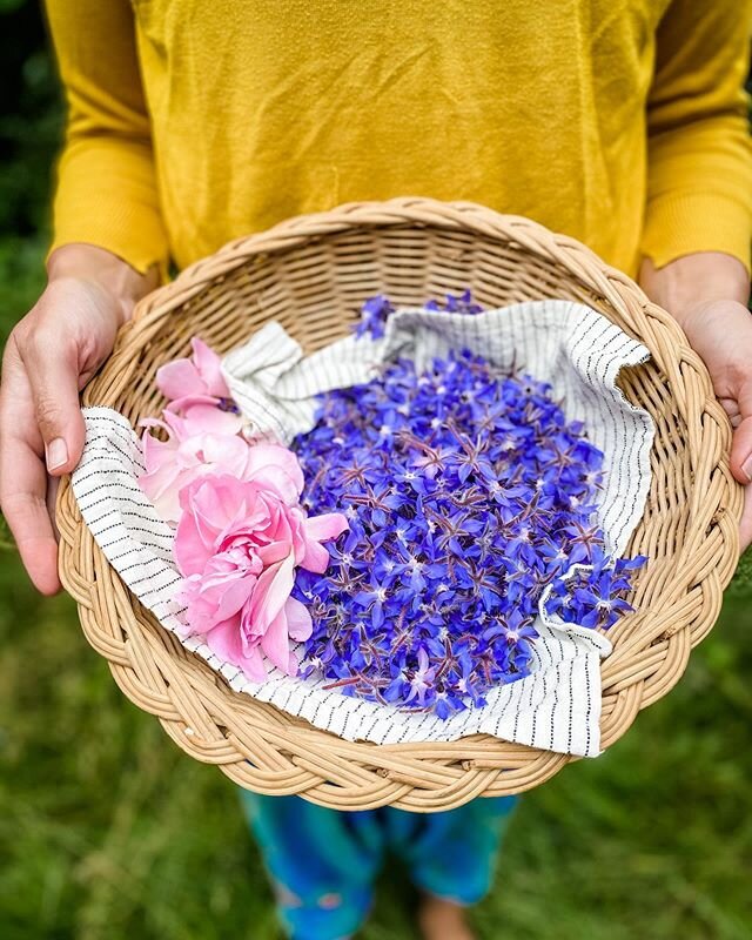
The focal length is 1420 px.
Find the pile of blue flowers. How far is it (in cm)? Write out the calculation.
Position in the image: (448, 530)
Opposite edges: (434, 710), (469, 297)
Size in pixels = √((469 − 434)² + (710 − 297)²) = 414 px
Real size ≈ 20.6 cm
Depth = focal length × real size / size in pixels = 1420 × 20.6 / 414 = 70.7 cm
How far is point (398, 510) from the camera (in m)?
0.714
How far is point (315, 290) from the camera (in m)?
0.803
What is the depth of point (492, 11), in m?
0.673
